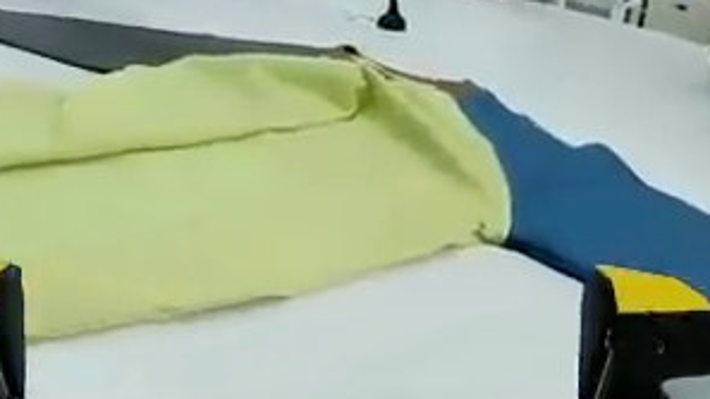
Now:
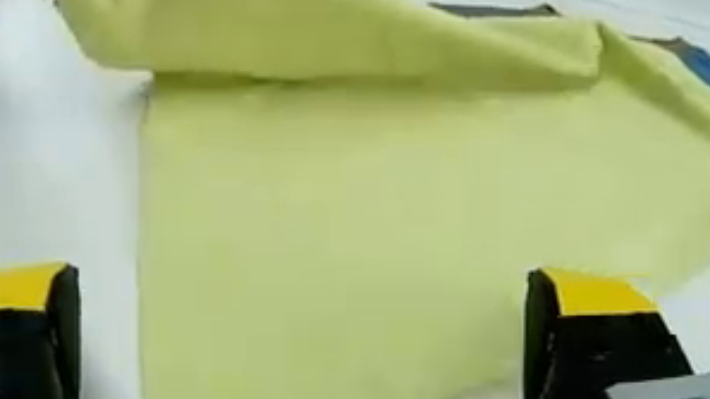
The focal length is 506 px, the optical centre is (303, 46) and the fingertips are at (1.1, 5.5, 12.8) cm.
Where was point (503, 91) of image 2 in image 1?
[270, 123]
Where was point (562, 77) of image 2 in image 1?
[323, 113]
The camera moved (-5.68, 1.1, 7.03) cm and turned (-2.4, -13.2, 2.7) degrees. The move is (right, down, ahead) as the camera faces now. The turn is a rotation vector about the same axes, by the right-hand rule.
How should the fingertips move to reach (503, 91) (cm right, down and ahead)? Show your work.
In image 1: (270, 123)
Lens distortion: too large to triangulate
Estimated depth ≈ 25.6 cm
Right of the camera ≈ 10.7 cm
Down from the camera ≈ 2.5 cm
Offset = (right, down, depth) - fingertips = (10.7, 2.5, 25.6) - (1.1, 5.5, 12.8) = (9.6, -3.0, 12.8) cm
Between the fingers? no
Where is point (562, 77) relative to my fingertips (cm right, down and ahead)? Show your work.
In image 1: (323, 113)
Lens distortion: too large to triangulate
Estimated depth ≈ 25.5 cm
Right of the camera ≈ 14.5 cm
Down from the camera ≈ 1.7 cm
Offset = (right, down, depth) - fingertips = (14.5, 1.7, 25.5) - (1.1, 5.5, 12.8) = (13.4, -3.8, 12.7) cm
Between the fingers? no
